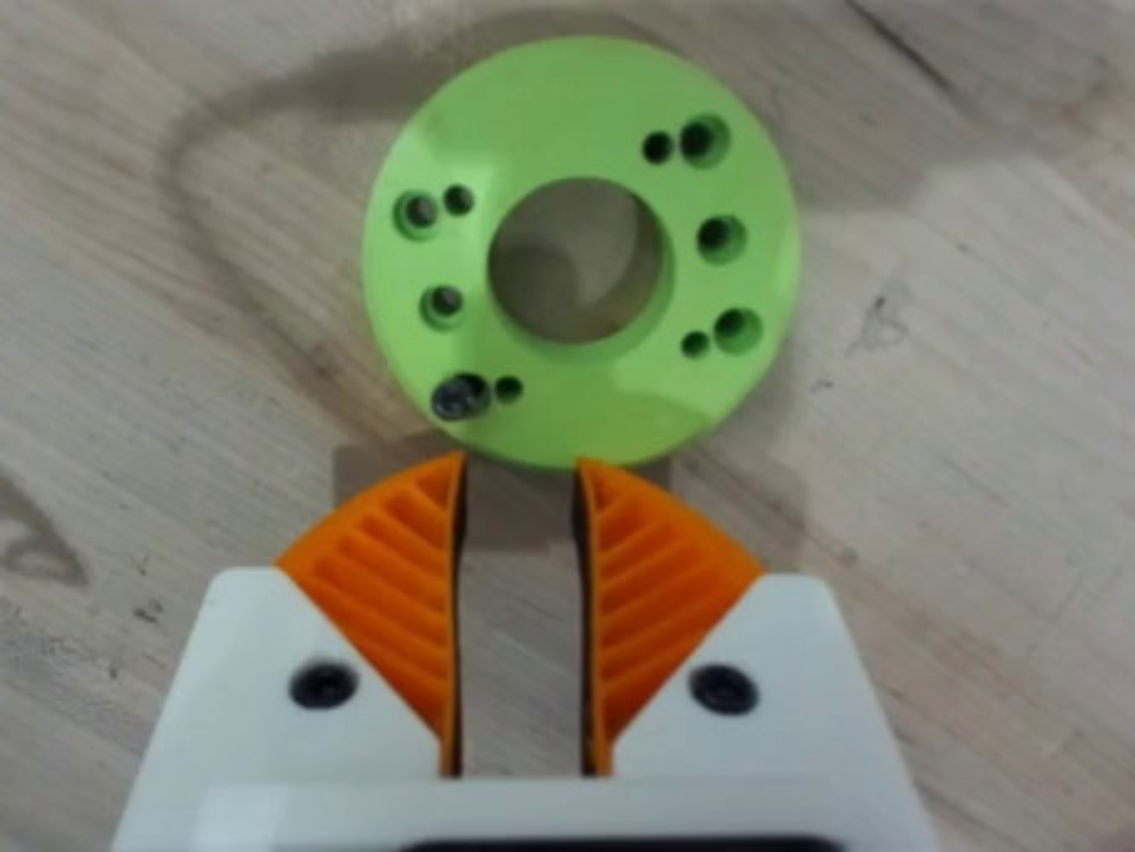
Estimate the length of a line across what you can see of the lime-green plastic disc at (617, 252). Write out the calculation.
Actual size ≈ 8.7 cm
Endpoints: (363, 252), (798, 252)
Apparent size = 798 - 363 = 435 px
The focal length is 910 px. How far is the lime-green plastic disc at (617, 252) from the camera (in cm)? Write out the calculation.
Distance from the camera = focal length * actual size / apparent size = 910 * 8.7 / 435 = 18.2 cm
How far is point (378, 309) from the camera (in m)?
0.187
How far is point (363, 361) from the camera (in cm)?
21.0
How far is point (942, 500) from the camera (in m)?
0.220
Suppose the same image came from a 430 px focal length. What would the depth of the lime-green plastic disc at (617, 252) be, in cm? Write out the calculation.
Distance from the camera = focal length * actual size / apparent size = 430 * 8.7 / 435 = 8.6 cm
